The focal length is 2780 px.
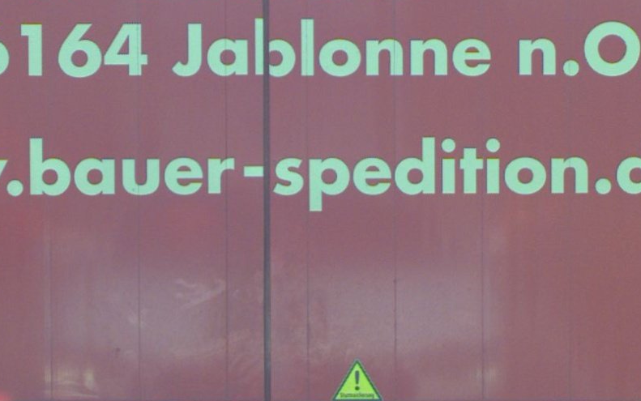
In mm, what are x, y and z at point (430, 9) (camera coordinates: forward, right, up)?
(6465, 257, 442)

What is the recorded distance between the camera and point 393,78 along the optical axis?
6493 millimetres

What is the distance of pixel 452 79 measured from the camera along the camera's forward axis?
6509 millimetres

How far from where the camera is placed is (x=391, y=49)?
6.46 meters

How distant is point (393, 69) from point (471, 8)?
24 cm

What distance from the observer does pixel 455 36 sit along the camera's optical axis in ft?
20.8

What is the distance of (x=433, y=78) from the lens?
255 inches

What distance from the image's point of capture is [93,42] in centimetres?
642

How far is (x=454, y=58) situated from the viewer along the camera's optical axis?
6.36 meters

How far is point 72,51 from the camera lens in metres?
6.35

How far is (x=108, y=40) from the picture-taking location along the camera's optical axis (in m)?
6.29

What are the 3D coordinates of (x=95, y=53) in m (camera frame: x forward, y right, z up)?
(6.43, -0.52, 0.34)

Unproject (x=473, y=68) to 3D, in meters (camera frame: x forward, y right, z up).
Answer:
(6.42, 0.35, 0.30)
